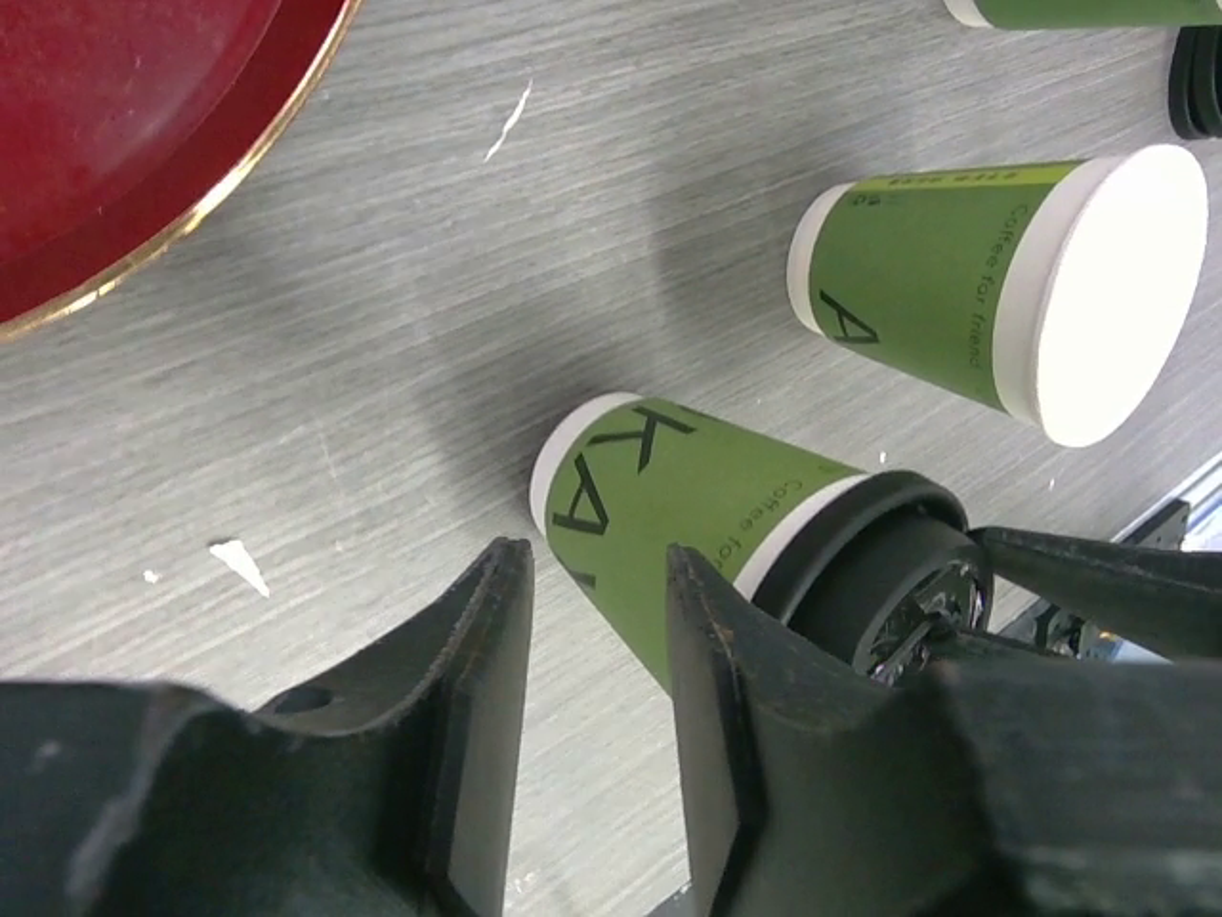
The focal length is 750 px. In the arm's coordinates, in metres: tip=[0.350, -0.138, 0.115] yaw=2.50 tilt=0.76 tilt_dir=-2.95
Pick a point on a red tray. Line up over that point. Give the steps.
Red tray: pixel (142, 106)
Where the gripper would land: (421, 428)
Gap right in the image ≈ -0.060 m
Gap up in the image ≈ 0.087 m
Image right, in the arm's axes = (cos(yaw), sin(yaw)) = (cos(2.50), sin(2.50)) = (-0.801, 0.598)
Image up, in the arm's axes = (-sin(yaw), cos(yaw)) = (-0.598, -0.801)
Move = gap right × image right + gap up × image up = -0.060 × (-0.801, 0.598) + 0.087 × (-0.598, -0.801) = (-0.004, -0.106) m
New position = tip + move = (0.350, -0.138) + (-0.004, -0.106) = (0.346, -0.244) m
Distance to move = √((-0.004)² + (-0.106)²) = 0.106 m
Lined up before moving (within 0.02 m)? 0.106 ≥ 0.02, so no
